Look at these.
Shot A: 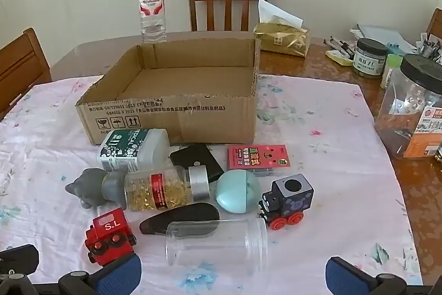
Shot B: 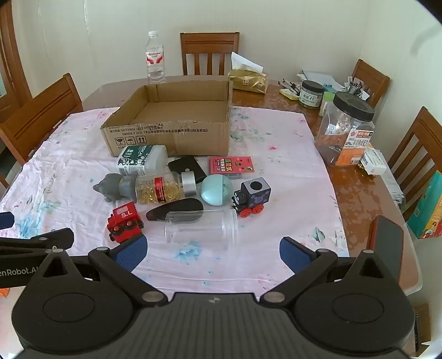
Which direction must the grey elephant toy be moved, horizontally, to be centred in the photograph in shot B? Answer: Right
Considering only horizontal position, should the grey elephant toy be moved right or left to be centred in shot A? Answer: Right
